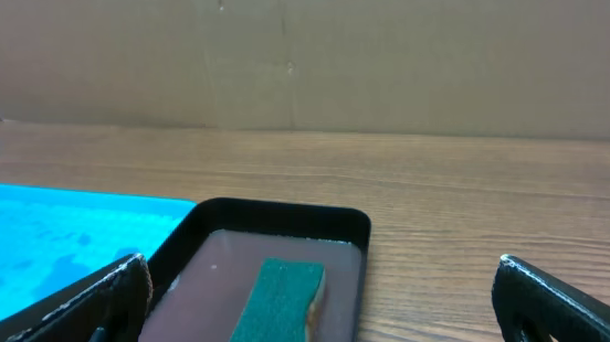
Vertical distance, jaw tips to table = 18 cm
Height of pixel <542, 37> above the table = 16 cm
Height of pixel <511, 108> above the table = 5 cm
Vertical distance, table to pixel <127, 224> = 0 cm
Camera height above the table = 25 cm
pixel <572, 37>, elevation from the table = 16 cm
